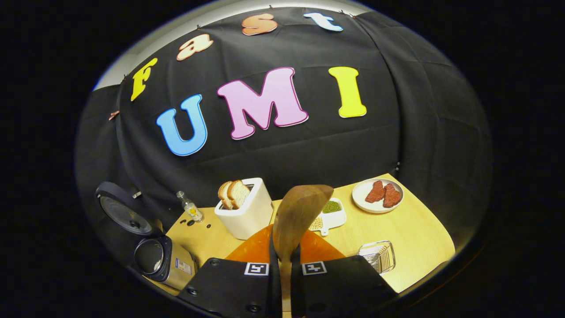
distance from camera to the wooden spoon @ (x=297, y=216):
3.2 inches
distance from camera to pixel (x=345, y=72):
20.6 inches
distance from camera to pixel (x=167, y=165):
23.7 inches
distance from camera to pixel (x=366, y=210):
15.3 inches
